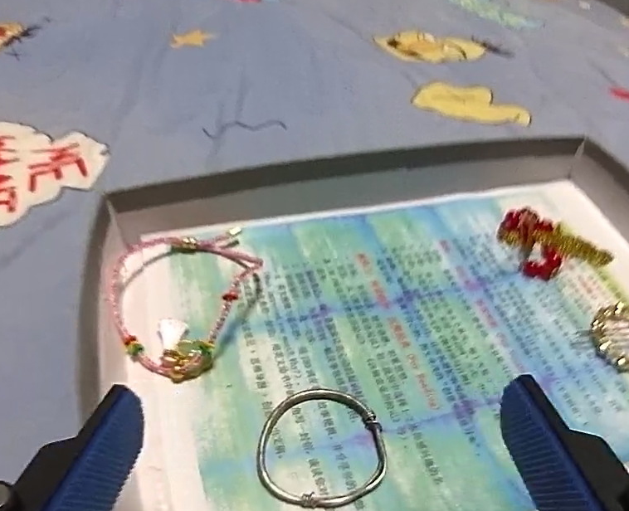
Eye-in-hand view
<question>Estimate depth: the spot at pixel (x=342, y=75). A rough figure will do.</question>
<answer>roughly 16 inches</answer>
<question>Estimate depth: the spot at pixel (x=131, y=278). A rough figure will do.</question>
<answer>roughly 9 inches</answer>
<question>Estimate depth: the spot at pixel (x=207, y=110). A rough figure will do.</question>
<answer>roughly 14 inches</answer>
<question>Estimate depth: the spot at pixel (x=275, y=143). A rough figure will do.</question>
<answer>roughly 13 inches</answer>
